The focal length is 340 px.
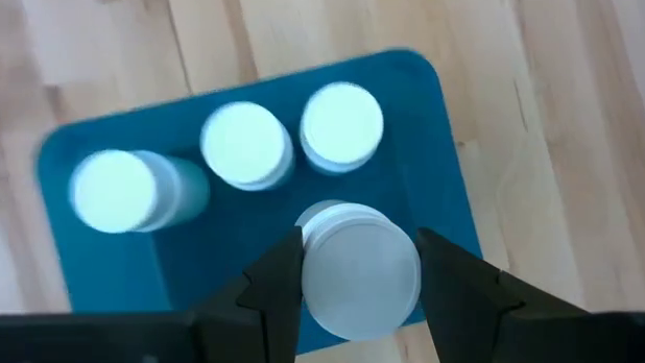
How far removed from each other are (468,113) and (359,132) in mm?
115

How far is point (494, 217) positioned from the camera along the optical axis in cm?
22.6

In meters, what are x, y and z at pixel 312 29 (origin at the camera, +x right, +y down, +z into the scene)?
(-0.006, -0.100, 0.222)

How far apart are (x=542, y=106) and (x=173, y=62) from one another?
24.8cm

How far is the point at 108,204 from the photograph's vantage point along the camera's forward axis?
0.471 ft

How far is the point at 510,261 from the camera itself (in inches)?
8.91

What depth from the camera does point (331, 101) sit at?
0.489 ft

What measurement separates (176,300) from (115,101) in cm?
13.2

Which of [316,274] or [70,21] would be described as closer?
[316,274]

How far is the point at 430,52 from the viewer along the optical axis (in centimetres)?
22.5

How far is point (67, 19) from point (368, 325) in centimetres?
25.5

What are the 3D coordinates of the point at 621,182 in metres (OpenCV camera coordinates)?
(0.210, 0.000, 0.231)

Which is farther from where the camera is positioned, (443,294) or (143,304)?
(143,304)

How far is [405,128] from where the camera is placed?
20.4cm

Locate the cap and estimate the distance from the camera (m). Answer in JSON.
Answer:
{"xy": [317, 273], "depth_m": 0.096}

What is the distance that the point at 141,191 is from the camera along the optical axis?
14.5cm

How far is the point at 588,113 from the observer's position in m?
0.23
